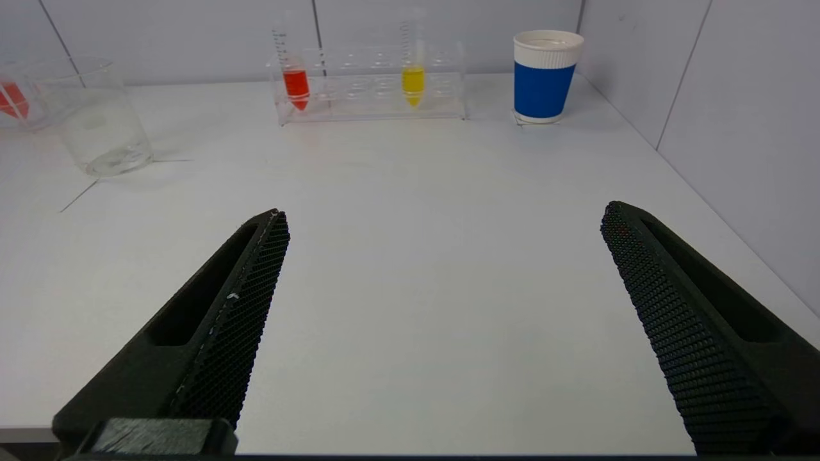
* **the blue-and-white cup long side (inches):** 4.2
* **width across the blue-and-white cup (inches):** 2.5
